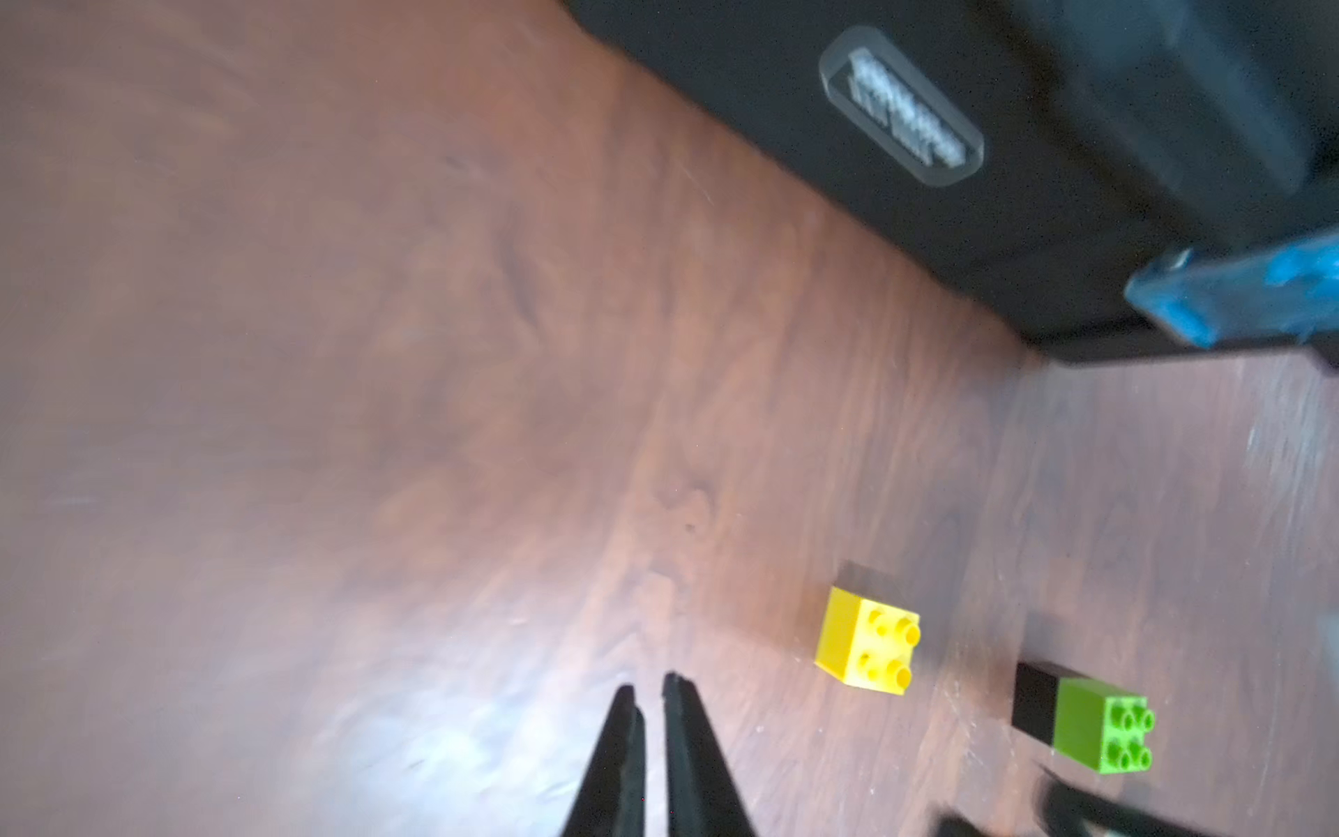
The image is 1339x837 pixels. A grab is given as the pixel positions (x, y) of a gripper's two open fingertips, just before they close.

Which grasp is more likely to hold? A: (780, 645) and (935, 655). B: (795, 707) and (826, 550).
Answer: A

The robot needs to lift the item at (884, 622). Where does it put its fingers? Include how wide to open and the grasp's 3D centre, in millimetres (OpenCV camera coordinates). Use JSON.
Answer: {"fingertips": [[794, 670], [923, 611]], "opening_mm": 72, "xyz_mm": [88, 88, 205]}

